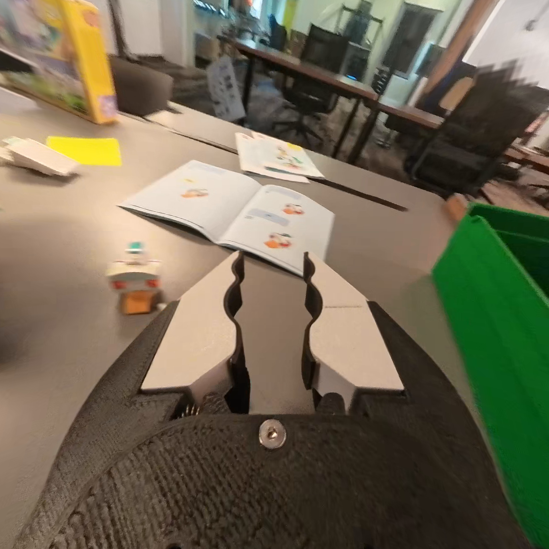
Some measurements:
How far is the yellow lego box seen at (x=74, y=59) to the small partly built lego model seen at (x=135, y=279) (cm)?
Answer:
about 39.1cm
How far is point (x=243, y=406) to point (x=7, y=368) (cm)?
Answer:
about 14.8cm
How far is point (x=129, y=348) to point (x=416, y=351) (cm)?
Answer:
about 9.2cm
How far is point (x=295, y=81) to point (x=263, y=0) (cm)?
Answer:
about 448.9cm
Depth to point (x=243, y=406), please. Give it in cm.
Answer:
about 15.9cm
